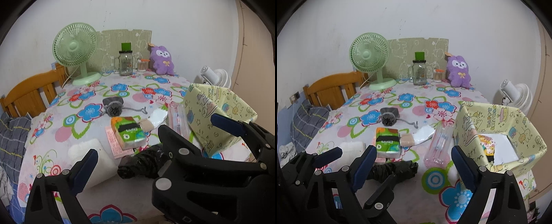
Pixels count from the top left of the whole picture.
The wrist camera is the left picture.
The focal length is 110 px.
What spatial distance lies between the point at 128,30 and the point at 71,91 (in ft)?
1.59

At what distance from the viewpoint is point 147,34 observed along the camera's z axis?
20.14 inches

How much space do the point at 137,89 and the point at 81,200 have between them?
15.56 inches

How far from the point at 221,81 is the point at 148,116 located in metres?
0.73

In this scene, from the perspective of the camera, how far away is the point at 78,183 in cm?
6.5

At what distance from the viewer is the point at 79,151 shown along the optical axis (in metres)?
0.17

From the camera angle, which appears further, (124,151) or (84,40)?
(84,40)

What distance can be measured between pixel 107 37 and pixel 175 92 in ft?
1.69

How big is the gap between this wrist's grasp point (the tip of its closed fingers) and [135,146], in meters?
0.07

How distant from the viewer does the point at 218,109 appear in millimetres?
151

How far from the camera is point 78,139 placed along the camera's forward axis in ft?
0.71

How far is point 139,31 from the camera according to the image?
48.9 cm

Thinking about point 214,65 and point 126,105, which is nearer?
point 126,105

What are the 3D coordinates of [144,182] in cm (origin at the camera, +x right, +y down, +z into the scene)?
(0.9, 10.3, 15.5)

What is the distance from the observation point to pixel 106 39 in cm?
48.0

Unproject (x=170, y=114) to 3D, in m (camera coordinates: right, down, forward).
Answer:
(0.077, -0.016, 0.250)

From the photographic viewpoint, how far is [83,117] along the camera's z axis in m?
0.27

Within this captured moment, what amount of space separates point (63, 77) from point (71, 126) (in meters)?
0.49

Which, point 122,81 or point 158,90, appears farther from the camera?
point 122,81

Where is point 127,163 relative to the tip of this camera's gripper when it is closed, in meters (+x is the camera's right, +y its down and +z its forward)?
(-0.016, 0.027, 0.013)

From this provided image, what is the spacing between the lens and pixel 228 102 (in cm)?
26.0

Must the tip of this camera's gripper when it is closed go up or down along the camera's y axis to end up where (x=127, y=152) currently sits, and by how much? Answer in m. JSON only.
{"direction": "down", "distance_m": 0.026}

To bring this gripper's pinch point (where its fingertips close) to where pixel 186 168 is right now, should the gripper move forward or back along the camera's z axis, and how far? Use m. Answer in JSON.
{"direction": "back", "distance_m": 0.076}

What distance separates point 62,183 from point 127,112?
0.825 feet

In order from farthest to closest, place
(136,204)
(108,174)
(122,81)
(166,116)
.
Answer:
1. (122,81)
2. (166,116)
3. (108,174)
4. (136,204)

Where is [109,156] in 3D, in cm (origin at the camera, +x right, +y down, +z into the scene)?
(-5.5, 6.8, 19.0)

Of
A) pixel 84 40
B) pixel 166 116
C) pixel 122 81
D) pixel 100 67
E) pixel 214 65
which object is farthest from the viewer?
pixel 214 65
